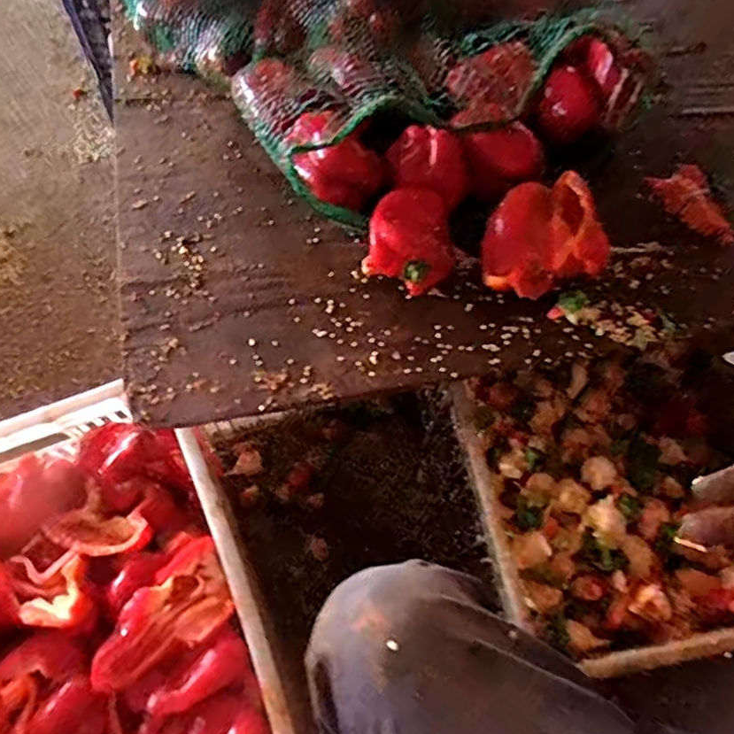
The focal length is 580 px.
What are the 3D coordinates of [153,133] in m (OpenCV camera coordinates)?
(-0.255, -0.279, 0.681)

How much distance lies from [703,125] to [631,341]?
0.384m

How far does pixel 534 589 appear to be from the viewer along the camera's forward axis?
0.613 m

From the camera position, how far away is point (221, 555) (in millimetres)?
553

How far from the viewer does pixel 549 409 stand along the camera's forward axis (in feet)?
2.314

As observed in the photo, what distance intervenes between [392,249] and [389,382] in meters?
0.132

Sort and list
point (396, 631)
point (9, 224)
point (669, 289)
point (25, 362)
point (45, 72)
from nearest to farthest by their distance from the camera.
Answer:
point (396, 631) < point (669, 289) < point (25, 362) < point (9, 224) < point (45, 72)

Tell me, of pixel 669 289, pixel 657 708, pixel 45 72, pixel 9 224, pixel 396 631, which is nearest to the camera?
pixel 396 631

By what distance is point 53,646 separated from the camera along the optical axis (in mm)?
538

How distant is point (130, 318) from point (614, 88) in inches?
23.68

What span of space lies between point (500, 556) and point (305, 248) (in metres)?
0.377

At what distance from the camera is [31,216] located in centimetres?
107.2

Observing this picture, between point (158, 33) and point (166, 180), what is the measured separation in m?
0.198

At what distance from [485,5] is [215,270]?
74.9 cm

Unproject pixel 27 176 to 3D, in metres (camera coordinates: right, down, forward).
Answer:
(-0.668, -0.374, 1.117)

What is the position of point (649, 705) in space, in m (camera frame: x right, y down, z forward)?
(0.265, 0.317, 0.562)

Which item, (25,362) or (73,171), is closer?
(25,362)

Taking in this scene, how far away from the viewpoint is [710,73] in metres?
0.807

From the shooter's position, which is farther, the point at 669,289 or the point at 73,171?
the point at 73,171

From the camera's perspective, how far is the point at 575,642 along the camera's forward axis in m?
0.592

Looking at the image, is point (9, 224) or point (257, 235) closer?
point (257, 235)

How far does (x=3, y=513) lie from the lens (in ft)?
1.851

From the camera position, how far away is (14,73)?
4.096 feet
